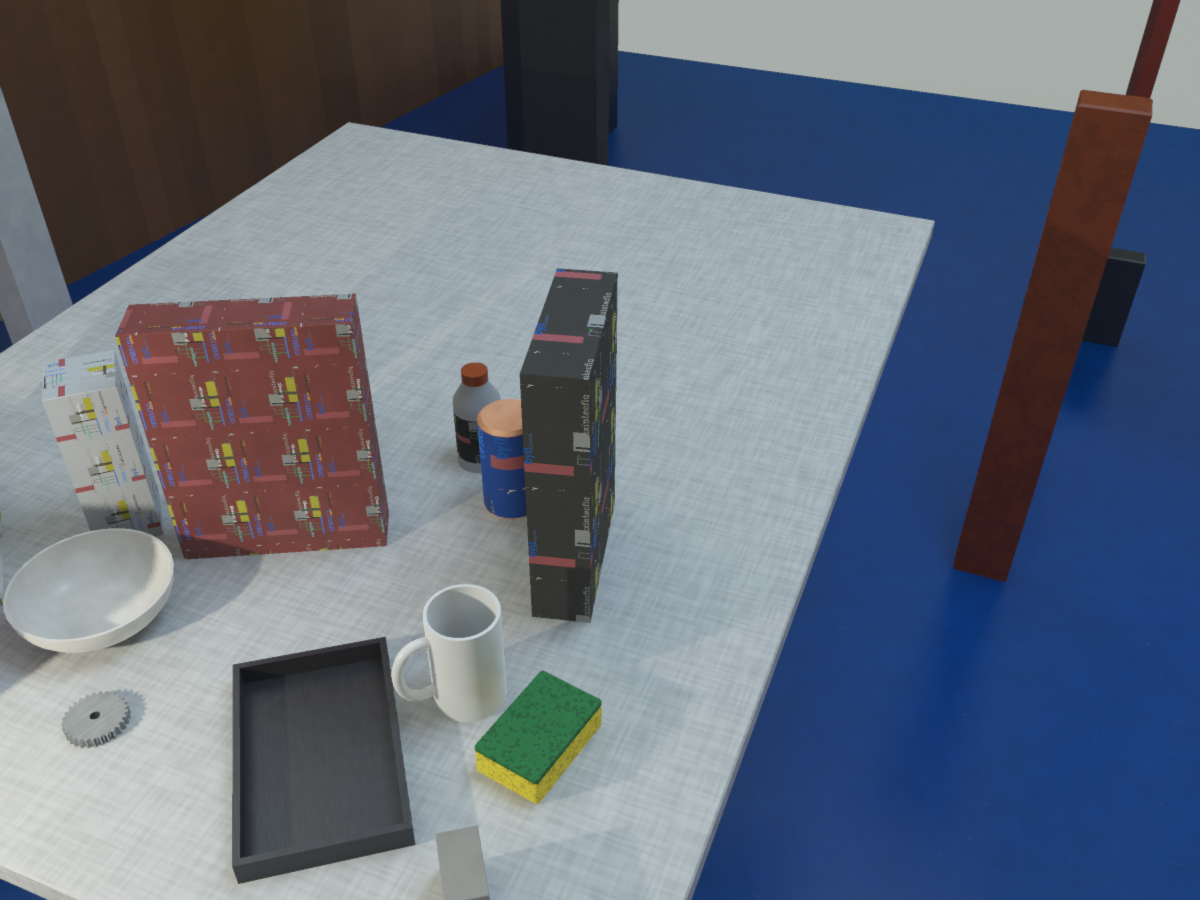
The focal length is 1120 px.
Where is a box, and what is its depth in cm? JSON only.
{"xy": [102, 442], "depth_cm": 112.6}
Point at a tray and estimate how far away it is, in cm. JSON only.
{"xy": [316, 761], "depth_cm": 98.1}
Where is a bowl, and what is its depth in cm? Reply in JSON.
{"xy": [90, 590], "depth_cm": 114.3}
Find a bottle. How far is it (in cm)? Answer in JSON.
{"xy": [468, 410], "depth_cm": 124.7}
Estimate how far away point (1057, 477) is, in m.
2.792
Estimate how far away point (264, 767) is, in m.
0.976
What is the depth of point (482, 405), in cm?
124.7
